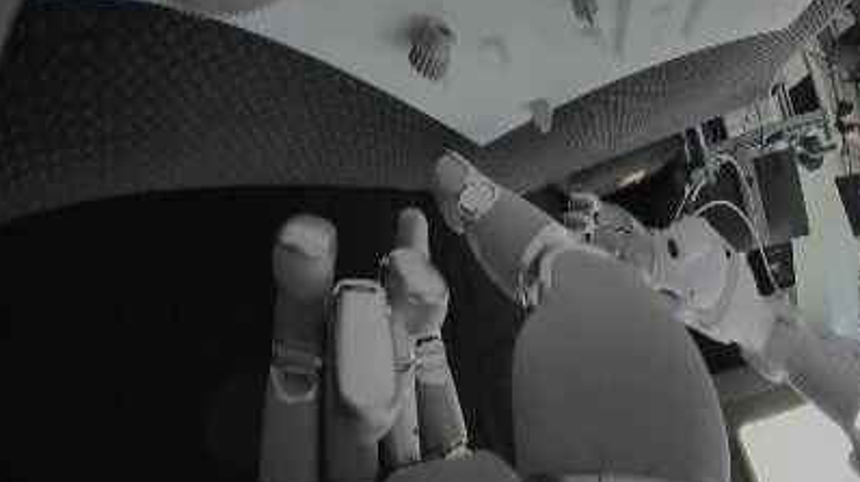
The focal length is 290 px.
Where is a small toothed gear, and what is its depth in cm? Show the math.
Pixel: (433, 39)
Edges: (425, 77), (437, 22)
Apparent span = √((437 − 425)² + (77 − 22)²) = 56 px
Physical span ≈ 2.4 cm
Distance from the camera = focal length × physical span ÷ apparent span = 290 × 2.4 ÷ 56 = 12.4 cm
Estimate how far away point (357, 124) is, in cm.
19.6
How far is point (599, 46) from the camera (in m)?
0.19
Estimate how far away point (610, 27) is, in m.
0.16
